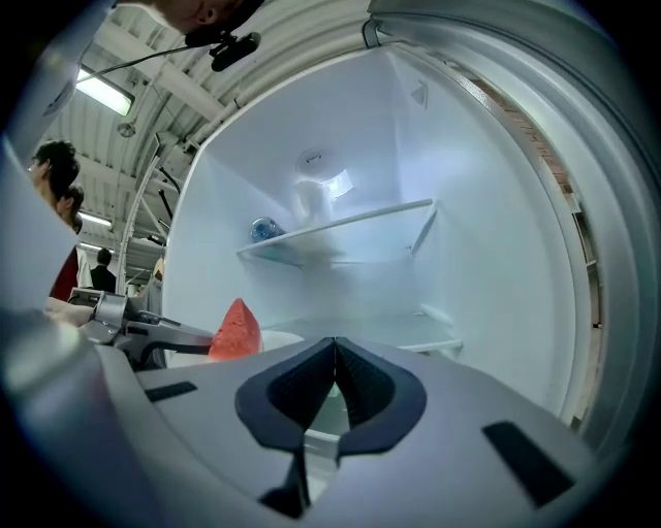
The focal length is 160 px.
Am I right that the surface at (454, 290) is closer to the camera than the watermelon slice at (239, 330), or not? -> No.
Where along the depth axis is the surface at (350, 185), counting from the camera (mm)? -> 445 mm.
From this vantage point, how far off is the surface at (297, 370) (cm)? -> 6.8 cm.
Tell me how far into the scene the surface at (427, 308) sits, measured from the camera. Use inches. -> 13.7 in.
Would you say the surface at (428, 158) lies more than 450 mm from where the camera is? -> No.
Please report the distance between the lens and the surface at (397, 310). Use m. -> 0.449 m.
